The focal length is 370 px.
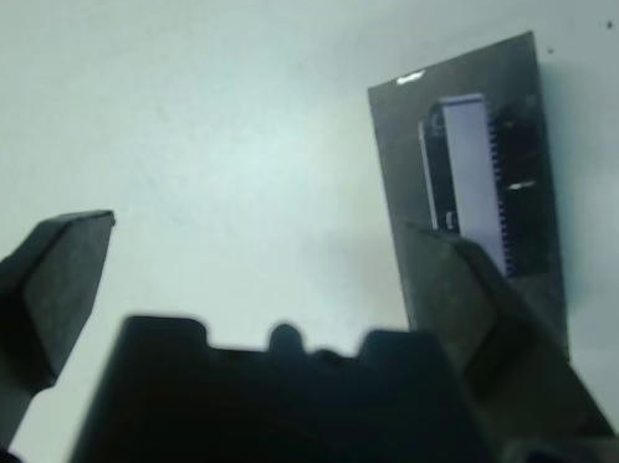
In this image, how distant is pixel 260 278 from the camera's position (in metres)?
0.230

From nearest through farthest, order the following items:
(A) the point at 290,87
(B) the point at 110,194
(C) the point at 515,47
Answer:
(C) the point at 515,47 < (A) the point at 290,87 < (B) the point at 110,194

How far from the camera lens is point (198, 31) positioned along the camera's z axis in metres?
0.232

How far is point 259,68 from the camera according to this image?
8.68 inches

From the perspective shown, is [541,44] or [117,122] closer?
[541,44]

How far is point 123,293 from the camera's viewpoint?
0.901 ft

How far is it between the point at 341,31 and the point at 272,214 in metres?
0.104

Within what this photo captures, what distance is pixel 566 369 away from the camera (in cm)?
6.8

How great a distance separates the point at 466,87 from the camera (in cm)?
16.4

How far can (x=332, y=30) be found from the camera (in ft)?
0.678

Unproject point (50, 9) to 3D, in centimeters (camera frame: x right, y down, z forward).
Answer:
(-20.5, -17.8, 27.5)

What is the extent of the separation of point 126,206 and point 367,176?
180mm

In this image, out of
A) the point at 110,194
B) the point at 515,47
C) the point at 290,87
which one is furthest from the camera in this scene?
the point at 110,194

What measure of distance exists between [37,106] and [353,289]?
0.302 metres

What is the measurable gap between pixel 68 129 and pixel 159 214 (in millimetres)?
115

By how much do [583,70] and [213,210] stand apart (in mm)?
199

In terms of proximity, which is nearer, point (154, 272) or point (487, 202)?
point (487, 202)

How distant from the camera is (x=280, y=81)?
0.217 m

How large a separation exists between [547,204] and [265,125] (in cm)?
14.5

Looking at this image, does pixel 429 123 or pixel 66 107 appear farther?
pixel 66 107

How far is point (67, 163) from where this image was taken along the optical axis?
0.931 feet

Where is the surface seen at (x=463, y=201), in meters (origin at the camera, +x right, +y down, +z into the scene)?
(0.064, -0.012, 0.165)

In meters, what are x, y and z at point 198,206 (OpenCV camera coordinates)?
(-0.075, -0.017, 0.242)
